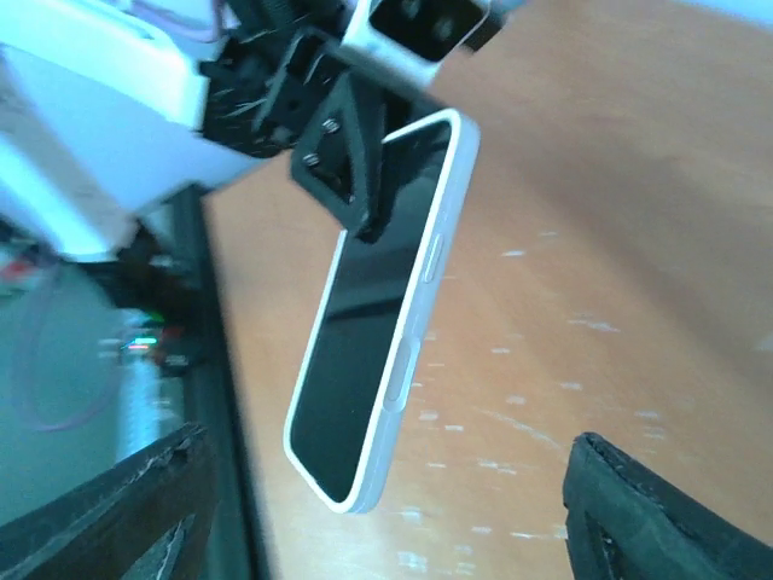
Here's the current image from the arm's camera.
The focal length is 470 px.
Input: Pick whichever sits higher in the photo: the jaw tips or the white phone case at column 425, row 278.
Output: the white phone case at column 425, row 278
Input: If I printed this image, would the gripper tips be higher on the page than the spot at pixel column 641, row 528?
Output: yes
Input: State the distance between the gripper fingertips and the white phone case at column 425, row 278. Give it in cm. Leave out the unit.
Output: 8.0
